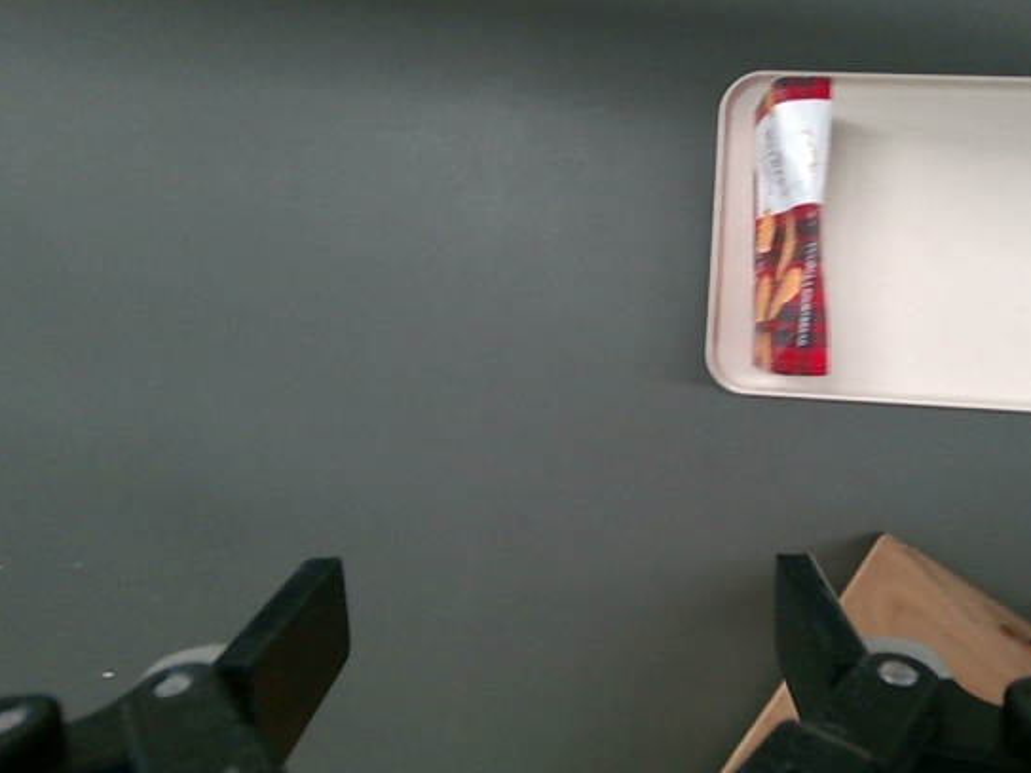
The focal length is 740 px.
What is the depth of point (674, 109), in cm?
61.9
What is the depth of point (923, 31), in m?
0.593
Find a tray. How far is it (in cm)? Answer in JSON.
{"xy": [1014, 221], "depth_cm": 58.9}
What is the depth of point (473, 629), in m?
0.657
